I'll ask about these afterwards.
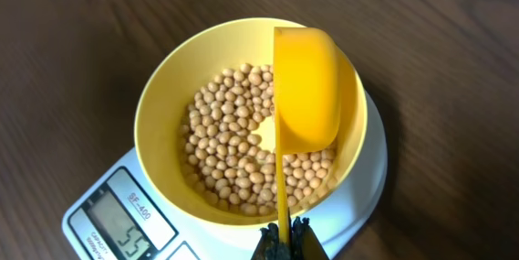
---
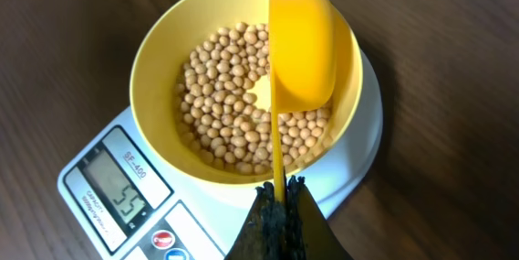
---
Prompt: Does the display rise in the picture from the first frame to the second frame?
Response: yes

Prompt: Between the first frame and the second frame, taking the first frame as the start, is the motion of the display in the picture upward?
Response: yes

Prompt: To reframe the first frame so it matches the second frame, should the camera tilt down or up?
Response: down

